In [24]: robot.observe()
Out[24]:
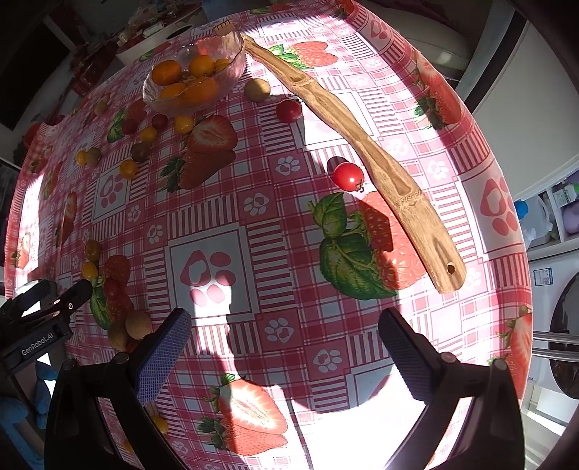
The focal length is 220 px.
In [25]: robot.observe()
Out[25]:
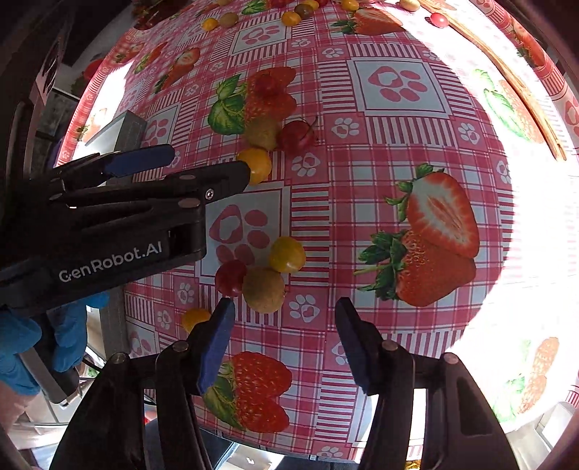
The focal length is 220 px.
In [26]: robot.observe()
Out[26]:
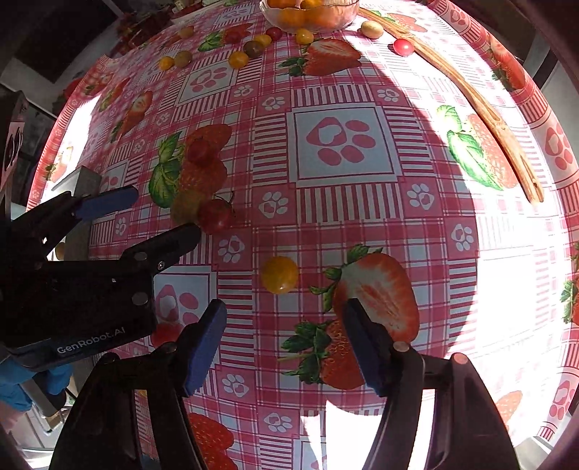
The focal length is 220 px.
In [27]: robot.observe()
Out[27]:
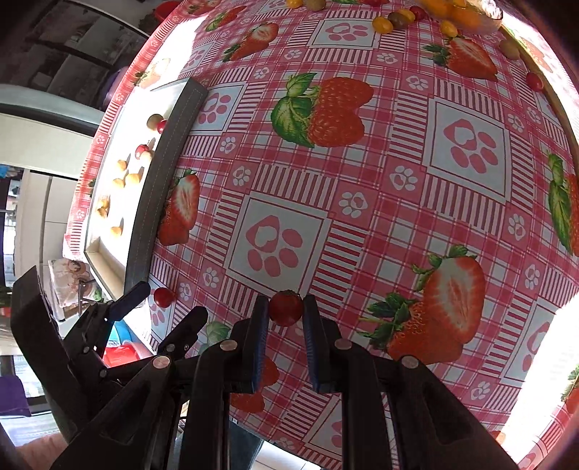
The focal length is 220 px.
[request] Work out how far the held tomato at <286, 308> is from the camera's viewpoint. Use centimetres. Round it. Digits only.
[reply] 12
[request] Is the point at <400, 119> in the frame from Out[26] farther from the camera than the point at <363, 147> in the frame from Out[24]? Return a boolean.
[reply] false
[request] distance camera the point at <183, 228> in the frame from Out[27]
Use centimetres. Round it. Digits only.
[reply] 21
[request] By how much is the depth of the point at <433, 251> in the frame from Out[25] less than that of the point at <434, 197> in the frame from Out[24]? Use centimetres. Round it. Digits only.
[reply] 3
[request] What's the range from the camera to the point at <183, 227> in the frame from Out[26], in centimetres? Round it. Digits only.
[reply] 12
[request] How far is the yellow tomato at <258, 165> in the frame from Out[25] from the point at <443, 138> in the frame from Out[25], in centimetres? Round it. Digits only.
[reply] 13
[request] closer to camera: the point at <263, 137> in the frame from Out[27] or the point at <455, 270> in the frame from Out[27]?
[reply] point at <455, 270> in the frame from Out[27]
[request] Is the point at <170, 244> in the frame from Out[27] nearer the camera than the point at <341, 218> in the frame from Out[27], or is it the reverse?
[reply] point at <341, 218> in the frame from Out[27]
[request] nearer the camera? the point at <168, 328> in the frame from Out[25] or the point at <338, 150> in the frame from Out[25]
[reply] point at <338, 150> in the frame from Out[25]
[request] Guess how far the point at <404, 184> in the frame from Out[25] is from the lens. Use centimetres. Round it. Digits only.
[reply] 12
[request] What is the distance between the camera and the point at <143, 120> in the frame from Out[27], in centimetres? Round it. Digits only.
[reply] 28
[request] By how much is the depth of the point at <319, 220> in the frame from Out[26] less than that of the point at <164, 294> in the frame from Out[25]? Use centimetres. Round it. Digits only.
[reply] 4
